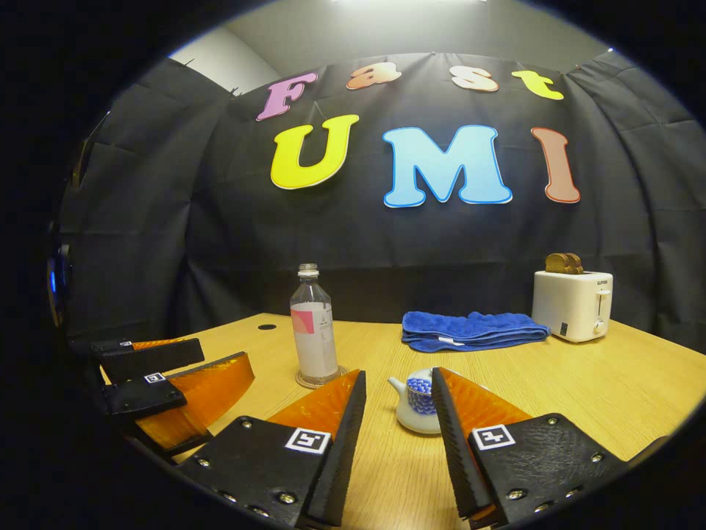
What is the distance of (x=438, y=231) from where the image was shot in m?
0.63

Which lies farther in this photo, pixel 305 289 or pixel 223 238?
pixel 223 238

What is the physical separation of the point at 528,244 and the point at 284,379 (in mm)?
707

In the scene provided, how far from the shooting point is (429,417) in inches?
6.82

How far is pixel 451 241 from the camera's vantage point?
613 mm

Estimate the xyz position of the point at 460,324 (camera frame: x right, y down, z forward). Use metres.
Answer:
(0.250, 0.162, 0.494)

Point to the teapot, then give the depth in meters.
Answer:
(421,403), 0.182 meters

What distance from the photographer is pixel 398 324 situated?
26.14 inches

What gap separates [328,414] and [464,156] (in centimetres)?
77.2

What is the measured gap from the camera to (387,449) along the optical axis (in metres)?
0.16

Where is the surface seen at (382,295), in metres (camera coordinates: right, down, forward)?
(0.087, 0.103, 0.688)

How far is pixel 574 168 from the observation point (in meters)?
0.46

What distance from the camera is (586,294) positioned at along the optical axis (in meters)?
0.28

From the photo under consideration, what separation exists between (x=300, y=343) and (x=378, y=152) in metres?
0.69

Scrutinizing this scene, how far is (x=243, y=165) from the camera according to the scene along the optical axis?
2.667ft

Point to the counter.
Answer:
(622,391)

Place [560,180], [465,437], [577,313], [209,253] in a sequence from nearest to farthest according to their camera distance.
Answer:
[465,437] → [577,313] → [560,180] → [209,253]

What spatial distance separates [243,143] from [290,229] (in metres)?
0.53

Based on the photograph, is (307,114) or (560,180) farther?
(307,114)
